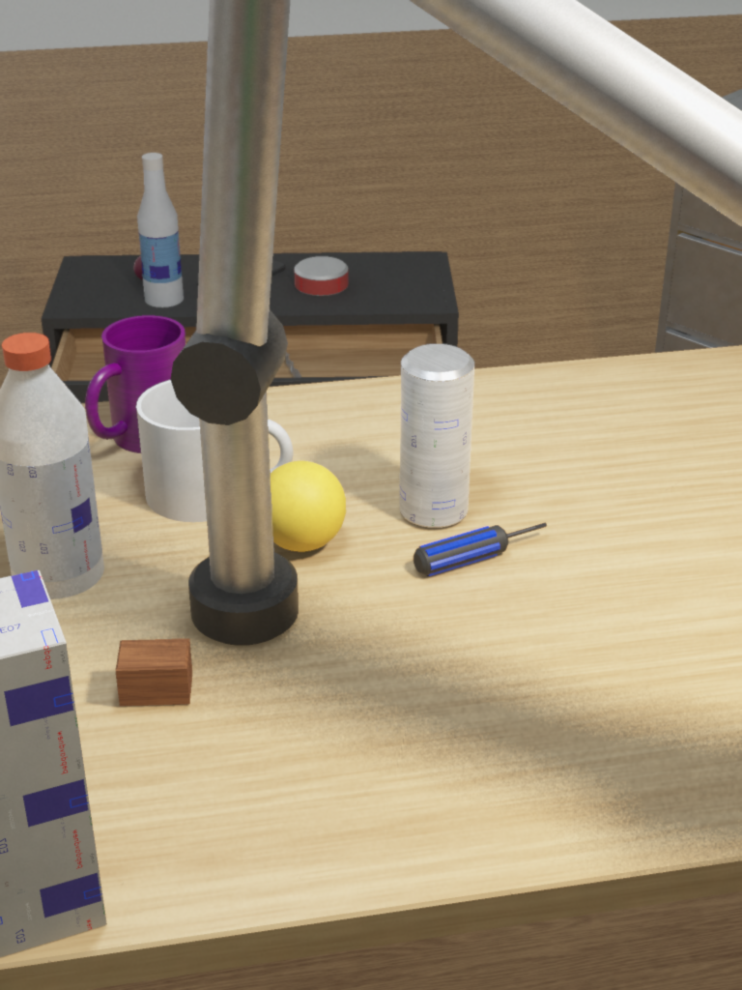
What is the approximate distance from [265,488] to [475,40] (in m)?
0.34

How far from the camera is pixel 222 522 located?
0.94 m

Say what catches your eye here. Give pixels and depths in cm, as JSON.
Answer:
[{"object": "mug", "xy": [131, 373], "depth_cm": 114.8}, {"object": "can", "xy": [436, 435], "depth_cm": 104.6}]

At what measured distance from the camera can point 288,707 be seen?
925 millimetres

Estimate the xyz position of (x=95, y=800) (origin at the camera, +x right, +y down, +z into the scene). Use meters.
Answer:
(-0.164, 0.181, 0.854)

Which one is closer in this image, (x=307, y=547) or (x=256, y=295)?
(x=256, y=295)

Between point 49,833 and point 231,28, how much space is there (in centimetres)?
42.8

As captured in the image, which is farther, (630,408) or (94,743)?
(630,408)

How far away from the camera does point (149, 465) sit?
109.3cm

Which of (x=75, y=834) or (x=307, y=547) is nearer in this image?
(x=75, y=834)

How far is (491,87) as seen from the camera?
4768mm

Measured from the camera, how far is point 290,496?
1029 mm

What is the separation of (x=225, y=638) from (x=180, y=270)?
4.413 feet

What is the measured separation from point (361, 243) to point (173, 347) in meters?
2.58

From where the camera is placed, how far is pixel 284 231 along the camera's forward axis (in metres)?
3.74

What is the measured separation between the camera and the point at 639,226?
12.356ft

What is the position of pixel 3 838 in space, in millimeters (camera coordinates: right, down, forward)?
(-183, 171, 717)

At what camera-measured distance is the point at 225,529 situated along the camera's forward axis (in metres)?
0.94
